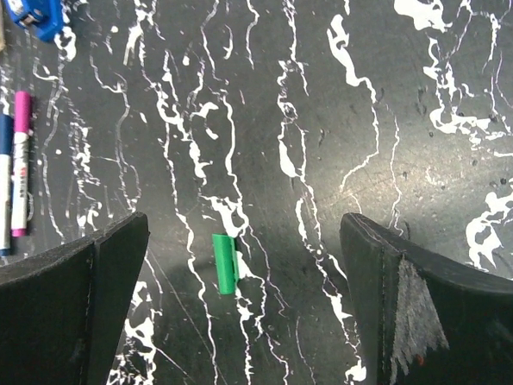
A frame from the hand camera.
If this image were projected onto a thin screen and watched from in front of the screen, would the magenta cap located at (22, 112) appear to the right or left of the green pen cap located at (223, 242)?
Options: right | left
left
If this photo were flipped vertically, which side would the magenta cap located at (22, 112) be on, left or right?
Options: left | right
left
